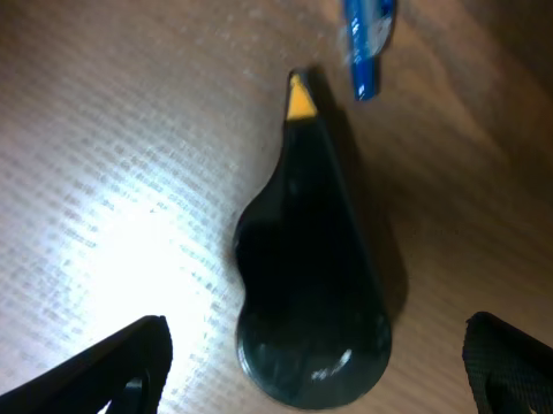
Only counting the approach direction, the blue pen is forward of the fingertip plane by 4 cm.
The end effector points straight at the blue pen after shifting 2 cm right and 7 cm up.
